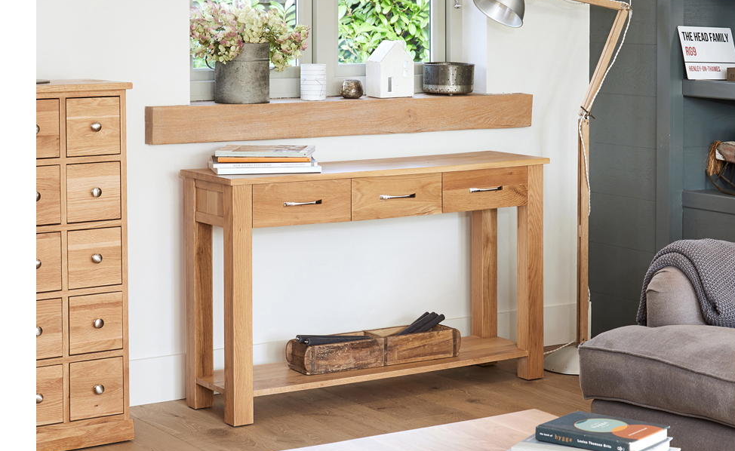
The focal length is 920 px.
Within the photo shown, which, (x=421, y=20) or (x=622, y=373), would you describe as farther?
(x=421, y=20)

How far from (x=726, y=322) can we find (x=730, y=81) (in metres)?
1.40

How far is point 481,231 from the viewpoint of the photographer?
392 cm

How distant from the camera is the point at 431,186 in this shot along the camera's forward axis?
3405 mm

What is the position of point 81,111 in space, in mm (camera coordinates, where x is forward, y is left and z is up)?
(2807, 869, 345)

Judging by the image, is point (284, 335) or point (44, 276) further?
point (284, 335)

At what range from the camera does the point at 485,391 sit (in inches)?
140

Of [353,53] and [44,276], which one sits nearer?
[44,276]

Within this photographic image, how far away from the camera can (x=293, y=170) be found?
3151mm

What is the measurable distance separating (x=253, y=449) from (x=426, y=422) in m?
0.63

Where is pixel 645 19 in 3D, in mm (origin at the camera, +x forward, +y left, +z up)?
(3899, -1187, 878)

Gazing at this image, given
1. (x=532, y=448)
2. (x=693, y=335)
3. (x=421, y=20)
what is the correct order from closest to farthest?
(x=532, y=448) < (x=693, y=335) < (x=421, y=20)

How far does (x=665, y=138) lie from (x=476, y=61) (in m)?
0.88

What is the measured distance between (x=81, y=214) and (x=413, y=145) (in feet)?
4.90

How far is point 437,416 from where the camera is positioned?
10.6 feet

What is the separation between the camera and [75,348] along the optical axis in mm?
2855

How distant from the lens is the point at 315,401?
11.3ft

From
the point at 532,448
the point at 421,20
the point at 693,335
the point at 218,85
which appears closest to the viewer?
the point at 532,448

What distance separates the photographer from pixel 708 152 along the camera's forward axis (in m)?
3.88

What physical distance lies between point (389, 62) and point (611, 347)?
5.54ft

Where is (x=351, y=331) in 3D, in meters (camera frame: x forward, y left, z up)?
(3.78, 0.07, -0.44)

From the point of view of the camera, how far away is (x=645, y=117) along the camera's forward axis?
3.93 metres

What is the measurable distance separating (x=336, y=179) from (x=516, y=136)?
1.20 meters
